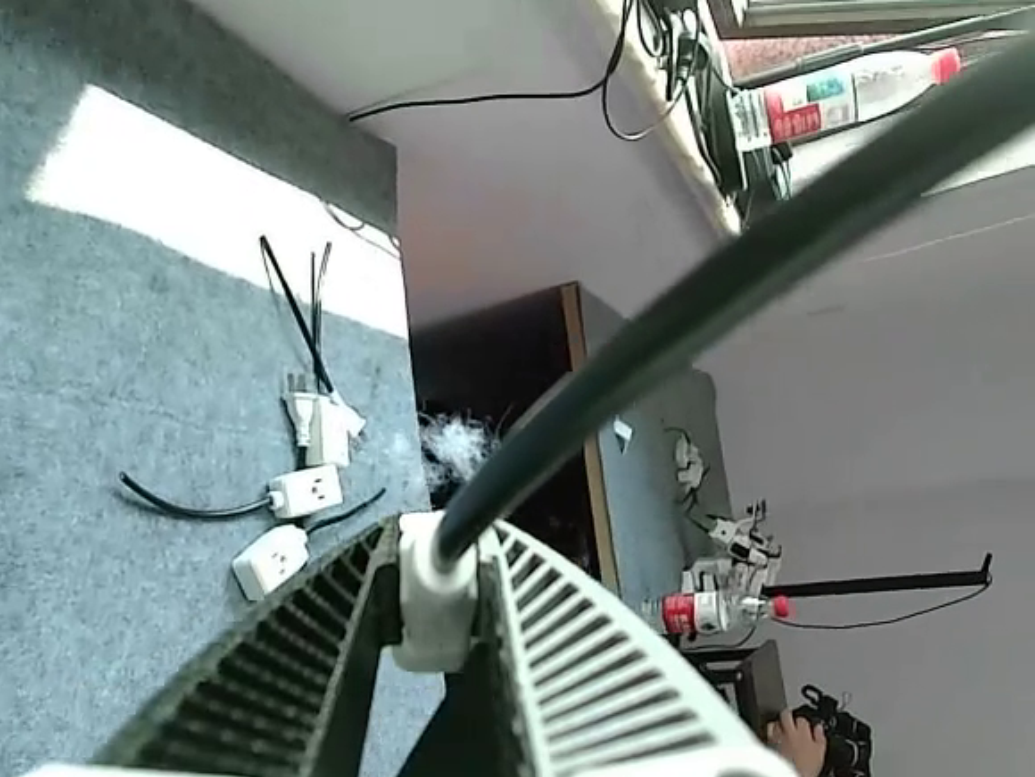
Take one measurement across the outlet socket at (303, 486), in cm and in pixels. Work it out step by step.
Physical size ~ 3.1 cm
Edges: (300, 470), (309, 515)
Size in pixels = sqrt((309 - 300)**2 + (515 - 470)**2) = 46 px
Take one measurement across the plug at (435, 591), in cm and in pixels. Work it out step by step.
Physical size ~ 1.2 cm
Edges: (399, 590), (476, 594)
Size in pixels = sqrt((476 - 399)**2 + (594 - 590)**2) = 77 px
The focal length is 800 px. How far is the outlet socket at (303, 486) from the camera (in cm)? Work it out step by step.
Depth = focal length * physical size / size in pixels = 800 * 3.1 / 46 = 53.9 cm
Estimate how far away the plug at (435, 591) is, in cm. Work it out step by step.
Depth = focal length * physical size / size in pixels = 800 * 1.2 / 77 = 12.5 cm
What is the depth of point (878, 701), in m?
1.635
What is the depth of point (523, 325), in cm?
131.6
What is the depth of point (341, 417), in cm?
59.5
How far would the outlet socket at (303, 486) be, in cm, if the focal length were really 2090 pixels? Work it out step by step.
Depth = focal length * physical size / size in pixels = 2090 * 3.1 / 46 = 140.8 cm
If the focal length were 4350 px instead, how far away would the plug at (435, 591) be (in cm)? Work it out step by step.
Depth = focal length * physical size / size in pixels = 4350 * 1.2 / 77 = 67.8 cm
